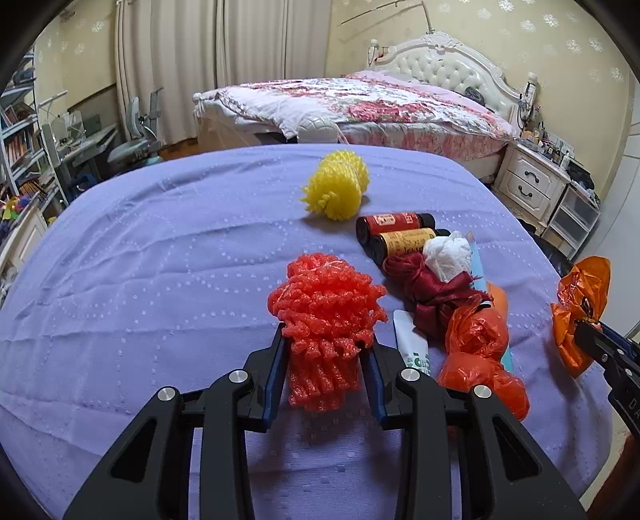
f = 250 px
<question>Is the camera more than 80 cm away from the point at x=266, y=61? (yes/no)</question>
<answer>yes</answer>
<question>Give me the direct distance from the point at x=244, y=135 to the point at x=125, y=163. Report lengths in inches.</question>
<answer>67.4 in</answer>
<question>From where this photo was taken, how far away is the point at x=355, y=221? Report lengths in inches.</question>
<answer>8.6 in</answer>
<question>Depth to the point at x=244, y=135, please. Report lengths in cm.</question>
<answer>77.8 cm</answer>
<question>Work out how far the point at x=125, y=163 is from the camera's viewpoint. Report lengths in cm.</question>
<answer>150.7 cm</answer>
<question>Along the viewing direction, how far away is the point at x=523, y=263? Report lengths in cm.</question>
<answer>19.1 cm</answer>
